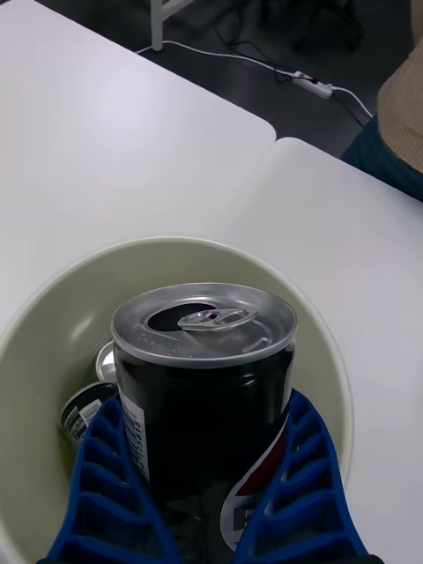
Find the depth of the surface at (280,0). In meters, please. 2.304 m
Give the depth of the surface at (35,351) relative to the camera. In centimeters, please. 22.8 cm
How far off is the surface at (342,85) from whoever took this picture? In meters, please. 1.990 m
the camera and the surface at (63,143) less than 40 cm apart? no
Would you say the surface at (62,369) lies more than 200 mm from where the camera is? yes
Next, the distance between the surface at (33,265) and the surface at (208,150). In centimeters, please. 33.0 cm
